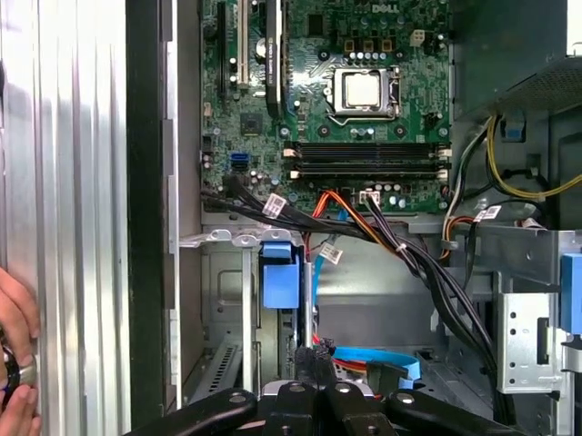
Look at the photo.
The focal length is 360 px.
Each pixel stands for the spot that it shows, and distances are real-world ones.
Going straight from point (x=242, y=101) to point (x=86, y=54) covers 17.3 cm.
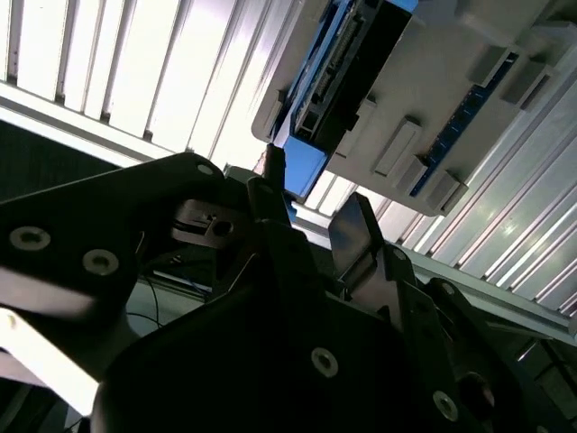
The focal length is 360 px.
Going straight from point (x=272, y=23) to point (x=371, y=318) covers 26.3 cm.
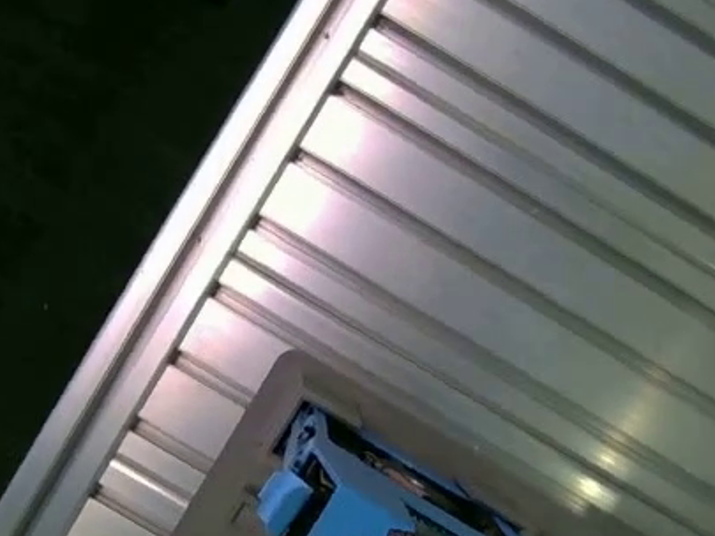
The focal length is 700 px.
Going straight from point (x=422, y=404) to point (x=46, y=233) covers 95.1 cm.
